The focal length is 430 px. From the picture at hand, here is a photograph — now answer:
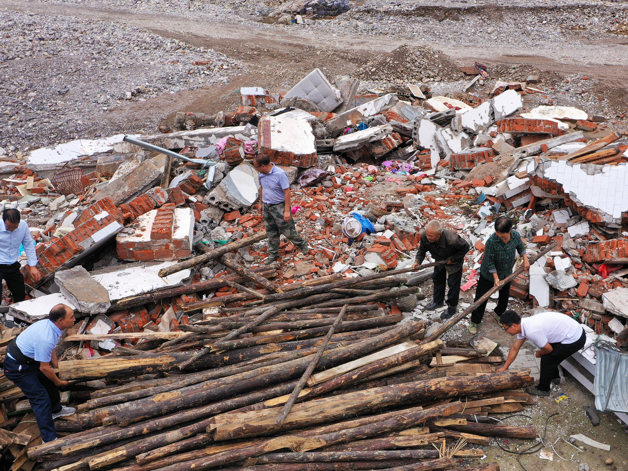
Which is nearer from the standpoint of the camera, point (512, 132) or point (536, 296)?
point (536, 296)

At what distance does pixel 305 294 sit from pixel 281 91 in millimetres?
10135

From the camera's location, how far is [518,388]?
4.90 metres

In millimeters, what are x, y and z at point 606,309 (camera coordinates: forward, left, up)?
(5541, -3667, -931)

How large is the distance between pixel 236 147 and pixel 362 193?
9.14ft

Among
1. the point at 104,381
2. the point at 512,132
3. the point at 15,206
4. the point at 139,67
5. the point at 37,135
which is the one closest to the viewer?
the point at 104,381

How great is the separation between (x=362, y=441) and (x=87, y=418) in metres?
2.72

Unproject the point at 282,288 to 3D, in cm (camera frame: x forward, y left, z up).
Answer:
(616, 45, -75)

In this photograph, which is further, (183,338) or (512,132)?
(512,132)

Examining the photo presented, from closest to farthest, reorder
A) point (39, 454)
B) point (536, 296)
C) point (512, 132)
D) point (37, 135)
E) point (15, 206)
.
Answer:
point (39, 454) → point (536, 296) → point (15, 206) → point (512, 132) → point (37, 135)

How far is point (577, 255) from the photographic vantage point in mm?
6416

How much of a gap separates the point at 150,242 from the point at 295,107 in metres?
6.67

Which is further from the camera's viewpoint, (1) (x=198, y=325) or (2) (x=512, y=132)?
(2) (x=512, y=132)

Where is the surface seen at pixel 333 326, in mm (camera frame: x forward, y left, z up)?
(4999, -225, -1042)

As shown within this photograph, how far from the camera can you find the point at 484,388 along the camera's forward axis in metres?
4.63

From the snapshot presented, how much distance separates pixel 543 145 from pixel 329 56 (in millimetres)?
10918

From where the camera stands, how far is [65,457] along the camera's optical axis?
4.02m

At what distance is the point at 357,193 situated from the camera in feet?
29.0

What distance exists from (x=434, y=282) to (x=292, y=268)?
2165mm

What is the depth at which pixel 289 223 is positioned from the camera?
6.66 metres

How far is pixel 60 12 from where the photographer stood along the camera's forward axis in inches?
793

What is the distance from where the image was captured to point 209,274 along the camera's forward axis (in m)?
6.60

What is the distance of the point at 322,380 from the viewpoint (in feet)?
14.7
